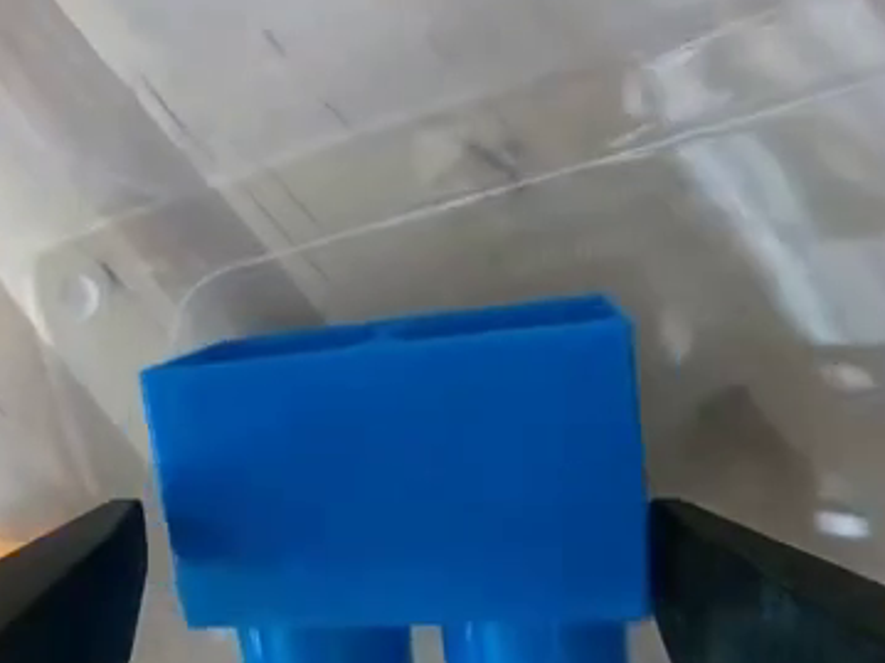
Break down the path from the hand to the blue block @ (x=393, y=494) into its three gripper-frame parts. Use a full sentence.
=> In the end effector's own frame, reaching the blue block @ (x=393, y=494) takes a move of 0.3 cm left, 1.2 cm up and 1.0 cm back.
